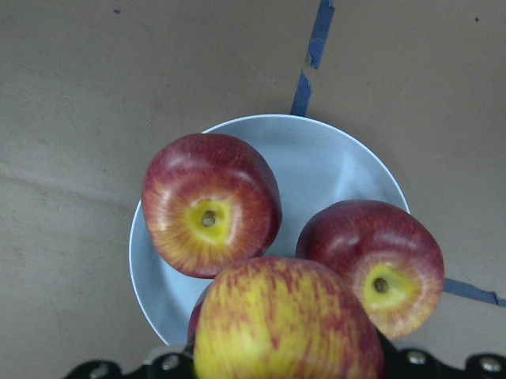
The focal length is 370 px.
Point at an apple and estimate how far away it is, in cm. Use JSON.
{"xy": [211, 205], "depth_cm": 17.6}
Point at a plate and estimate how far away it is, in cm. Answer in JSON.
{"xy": [322, 167], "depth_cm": 23.5}
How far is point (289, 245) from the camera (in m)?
0.247
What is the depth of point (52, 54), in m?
0.231
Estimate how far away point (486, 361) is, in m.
0.103
